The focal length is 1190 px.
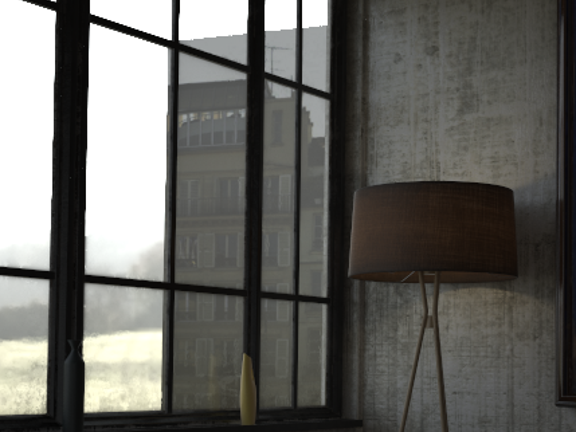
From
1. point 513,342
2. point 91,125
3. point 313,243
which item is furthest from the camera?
point 313,243

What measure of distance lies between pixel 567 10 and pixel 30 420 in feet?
9.84

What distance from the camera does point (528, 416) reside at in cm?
549

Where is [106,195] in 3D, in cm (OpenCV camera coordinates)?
(-73, -8, 478)

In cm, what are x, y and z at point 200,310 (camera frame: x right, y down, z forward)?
(-38, 42, 520)

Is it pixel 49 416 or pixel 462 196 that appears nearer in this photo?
pixel 49 416

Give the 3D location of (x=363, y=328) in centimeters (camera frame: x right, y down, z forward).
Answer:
(38, 57, 606)

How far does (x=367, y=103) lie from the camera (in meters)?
6.20

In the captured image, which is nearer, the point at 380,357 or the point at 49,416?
the point at 49,416

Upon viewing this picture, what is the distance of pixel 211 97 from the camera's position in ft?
17.6

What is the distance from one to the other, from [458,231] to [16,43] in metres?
1.96

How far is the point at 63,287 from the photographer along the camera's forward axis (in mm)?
4513

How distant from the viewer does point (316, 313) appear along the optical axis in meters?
5.92

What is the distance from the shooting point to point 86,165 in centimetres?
468

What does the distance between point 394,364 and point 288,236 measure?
0.85 metres

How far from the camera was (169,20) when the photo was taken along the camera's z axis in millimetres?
5163

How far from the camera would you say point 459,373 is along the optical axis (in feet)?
18.8

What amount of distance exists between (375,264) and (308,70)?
4.20 feet

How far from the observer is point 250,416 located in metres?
5.23

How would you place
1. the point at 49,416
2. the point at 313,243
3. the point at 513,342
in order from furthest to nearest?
the point at 313,243, the point at 513,342, the point at 49,416

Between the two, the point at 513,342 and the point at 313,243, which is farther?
the point at 313,243

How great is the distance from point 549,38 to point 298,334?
1813 mm

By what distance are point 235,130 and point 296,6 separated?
827 mm
